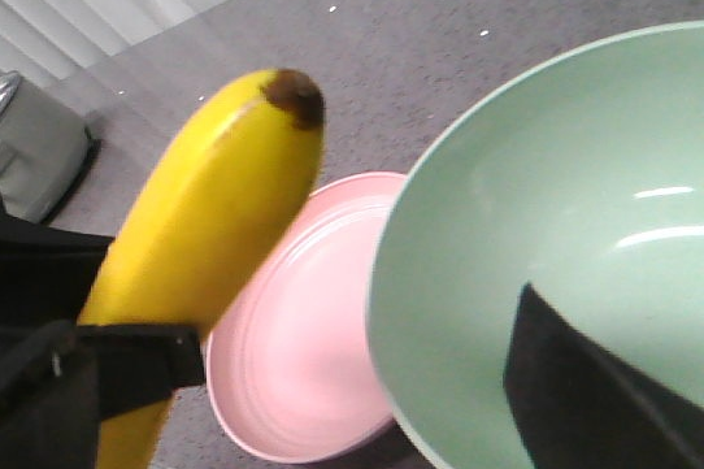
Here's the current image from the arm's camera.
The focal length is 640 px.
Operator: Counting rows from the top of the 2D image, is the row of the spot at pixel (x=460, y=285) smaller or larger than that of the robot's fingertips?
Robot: The row number is smaller for the spot at pixel (x=460, y=285).
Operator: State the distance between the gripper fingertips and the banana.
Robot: Looks like 53 mm.
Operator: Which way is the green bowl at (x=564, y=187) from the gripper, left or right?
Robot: I'm going with right.
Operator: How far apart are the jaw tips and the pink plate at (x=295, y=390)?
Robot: It's 303 mm.
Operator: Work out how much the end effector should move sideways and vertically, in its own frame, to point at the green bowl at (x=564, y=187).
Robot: Move 131 mm to the right and 39 mm down.
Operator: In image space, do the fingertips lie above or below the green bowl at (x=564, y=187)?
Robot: In the picture, the fingertips are below the green bowl at (x=564, y=187).
